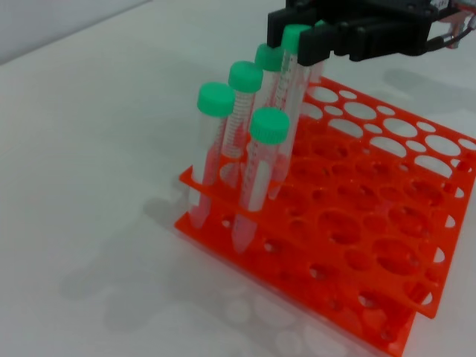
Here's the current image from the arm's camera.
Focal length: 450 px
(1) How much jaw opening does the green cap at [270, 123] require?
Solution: ~2.0 centimetres
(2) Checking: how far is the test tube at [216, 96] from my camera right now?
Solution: ~24.8 centimetres
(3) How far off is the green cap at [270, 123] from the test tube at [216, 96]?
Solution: ~3.4 centimetres
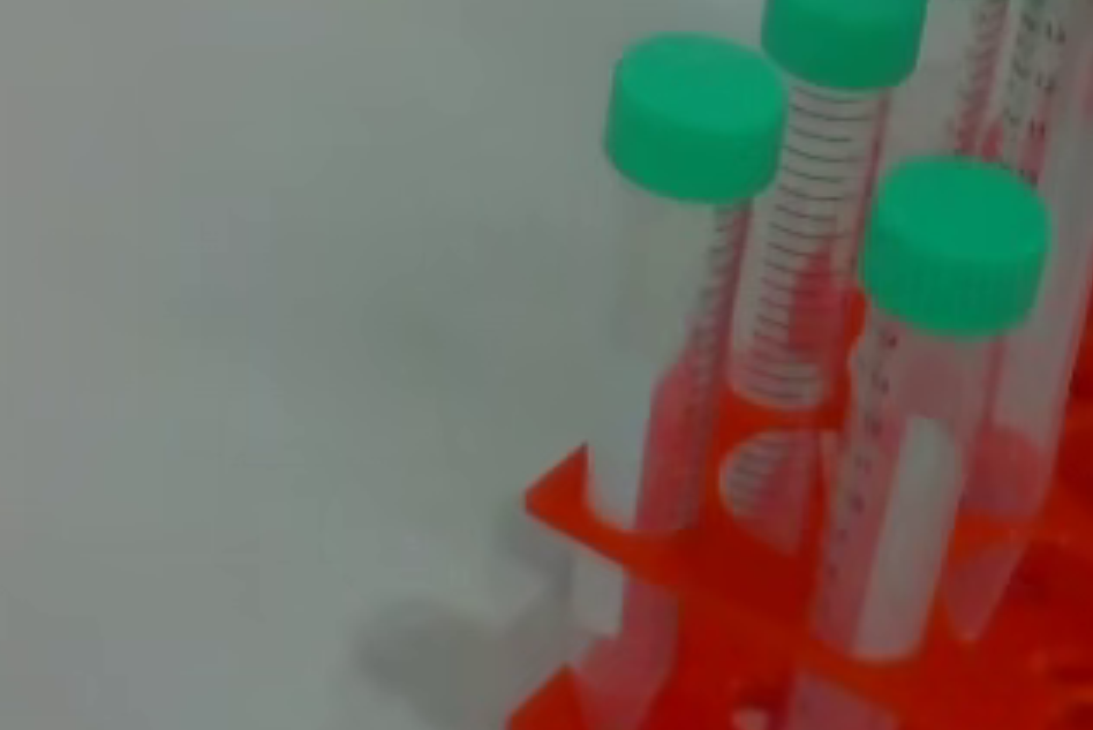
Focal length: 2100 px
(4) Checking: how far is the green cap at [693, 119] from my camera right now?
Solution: ~23.7 centimetres
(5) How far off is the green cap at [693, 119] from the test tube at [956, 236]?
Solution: ~3.3 centimetres
